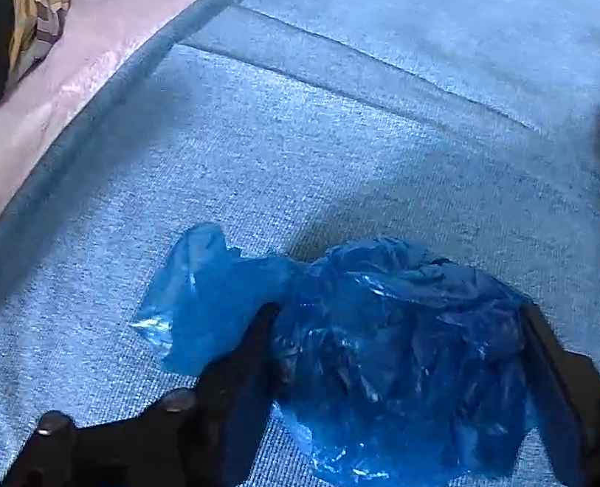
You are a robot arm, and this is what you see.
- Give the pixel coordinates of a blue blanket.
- [397, 60]
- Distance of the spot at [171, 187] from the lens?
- 0.190 metres
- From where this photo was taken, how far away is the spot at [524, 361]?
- 0.095 metres
